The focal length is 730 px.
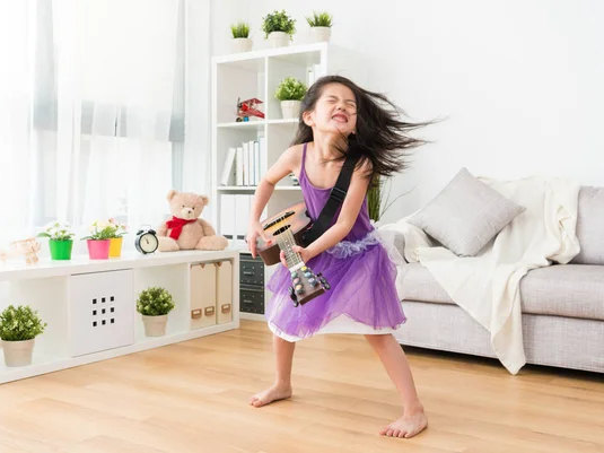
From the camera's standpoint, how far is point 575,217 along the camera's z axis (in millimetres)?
3194

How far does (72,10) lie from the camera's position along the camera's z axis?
352 centimetres

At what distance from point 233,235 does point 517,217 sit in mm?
1556

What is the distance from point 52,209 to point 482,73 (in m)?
2.27

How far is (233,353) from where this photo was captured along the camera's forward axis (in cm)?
313

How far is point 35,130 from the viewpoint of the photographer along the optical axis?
338cm

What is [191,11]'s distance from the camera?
4265 millimetres

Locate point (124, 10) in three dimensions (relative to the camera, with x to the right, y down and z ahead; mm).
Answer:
(-932, -1134, 3818)

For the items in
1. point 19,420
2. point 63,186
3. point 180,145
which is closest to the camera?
point 19,420

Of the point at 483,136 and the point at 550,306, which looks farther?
the point at 483,136

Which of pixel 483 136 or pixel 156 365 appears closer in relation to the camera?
pixel 156 365

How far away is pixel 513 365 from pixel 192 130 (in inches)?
94.6

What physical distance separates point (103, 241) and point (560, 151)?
87.8 inches

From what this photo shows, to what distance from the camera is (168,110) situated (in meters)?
4.14

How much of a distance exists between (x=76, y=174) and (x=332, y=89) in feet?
6.09

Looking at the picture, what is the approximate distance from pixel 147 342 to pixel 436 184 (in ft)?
5.74

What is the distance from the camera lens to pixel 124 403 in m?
2.35

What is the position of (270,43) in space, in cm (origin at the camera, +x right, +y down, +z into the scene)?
(-18, -105, 415)

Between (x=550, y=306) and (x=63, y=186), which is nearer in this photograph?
(x=550, y=306)

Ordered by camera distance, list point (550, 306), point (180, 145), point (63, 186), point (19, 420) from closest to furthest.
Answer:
1. point (19, 420)
2. point (550, 306)
3. point (63, 186)
4. point (180, 145)

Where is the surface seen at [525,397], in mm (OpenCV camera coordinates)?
(759, 579, 2465)

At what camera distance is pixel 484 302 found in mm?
2866

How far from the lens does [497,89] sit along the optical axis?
375 centimetres
